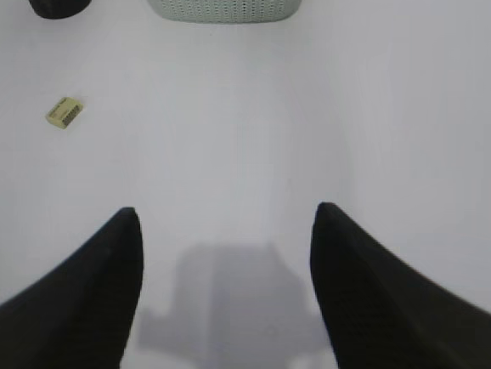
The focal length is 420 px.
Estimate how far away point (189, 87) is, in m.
0.444
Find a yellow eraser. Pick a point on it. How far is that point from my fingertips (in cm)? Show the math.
Where the fingertips would meet: at (228, 236), depth ~ 12.1 cm
Yellow eraser: at (69, 107), depth ~ 42.4 cm
Forward = object depth - fingertip depth = 42.4 - 12.1 = 30.3 cm
Right of the fingertips ~ -16.4 cm
Down from the fingertips ~ -6.8 cm
Distance = sqrt(forward**2 + right**2 + down**2) = sqrt(30.3**2 + (-16.4)**2 + (-6.8)**2) = 35.1 cm
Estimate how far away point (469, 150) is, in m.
0.374
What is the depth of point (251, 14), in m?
0.482
